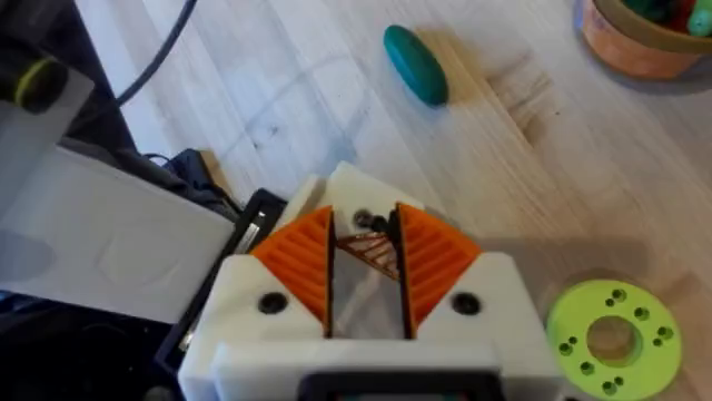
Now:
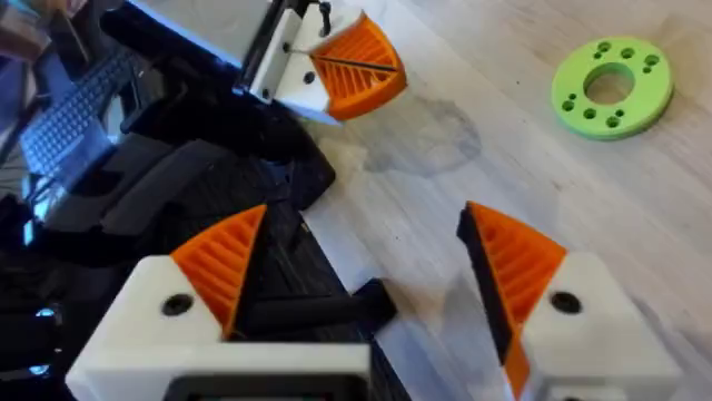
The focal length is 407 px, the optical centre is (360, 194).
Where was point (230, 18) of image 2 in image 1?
[164, 270]
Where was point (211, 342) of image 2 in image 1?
on the gripper
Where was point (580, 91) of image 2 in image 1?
[582, 338]
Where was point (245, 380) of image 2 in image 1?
on the gripper
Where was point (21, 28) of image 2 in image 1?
out of view
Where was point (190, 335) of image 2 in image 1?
on the gripper
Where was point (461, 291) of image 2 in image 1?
out of view
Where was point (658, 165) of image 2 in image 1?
out of view
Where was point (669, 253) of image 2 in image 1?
out of view
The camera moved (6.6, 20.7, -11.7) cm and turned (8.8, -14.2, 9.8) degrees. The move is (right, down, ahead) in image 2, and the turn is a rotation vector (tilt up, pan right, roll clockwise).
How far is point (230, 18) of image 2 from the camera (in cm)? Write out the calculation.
Same point in image 1: (164, 270)
Lens distortion: small
With the camera's turn undone = (164, 270) rotated by (-8.8, 14.2, -9.8) degrees = (291, 352)
Disparity in y = 352 - 18 = 334 px
Pixels from centre = 352 - 194 = 158 px
Depth = (focal length * move down - pixels from centre * move ahead) / disparity = (407 * 20.7 - 158 * (-11.7)) / 334 = (8424.9 - (-1848.6)) / 334 = 10273.5 / 334 = 30.8 cm
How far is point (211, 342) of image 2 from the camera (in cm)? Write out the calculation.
Same point in image 1: it moves with the camera, so can't triangulate
Depth: about 12.8 cm
